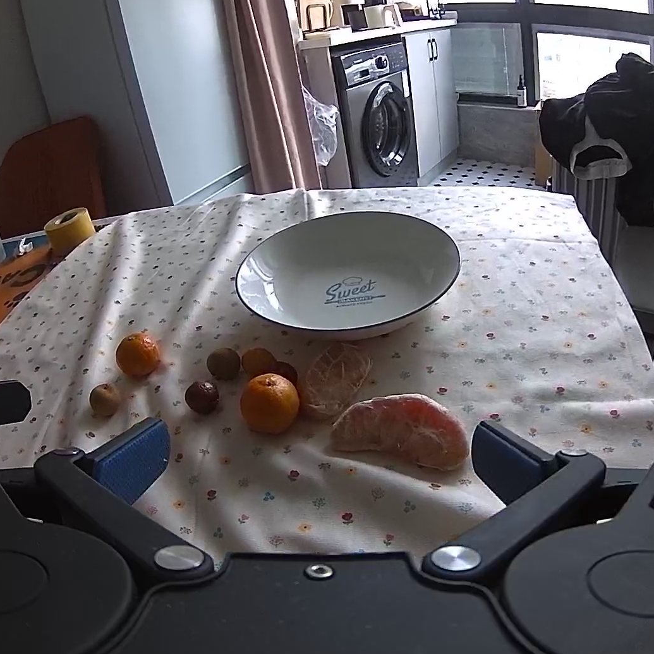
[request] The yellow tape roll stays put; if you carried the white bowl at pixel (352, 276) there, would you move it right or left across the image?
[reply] Left
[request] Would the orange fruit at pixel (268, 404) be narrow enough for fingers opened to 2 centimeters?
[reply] No
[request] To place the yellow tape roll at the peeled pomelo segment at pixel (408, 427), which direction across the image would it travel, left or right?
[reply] Right
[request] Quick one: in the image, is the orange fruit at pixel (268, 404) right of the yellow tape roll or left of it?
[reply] Right
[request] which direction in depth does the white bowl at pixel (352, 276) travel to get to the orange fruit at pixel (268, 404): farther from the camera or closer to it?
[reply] Closer
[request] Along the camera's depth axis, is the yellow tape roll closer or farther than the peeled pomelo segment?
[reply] Farther
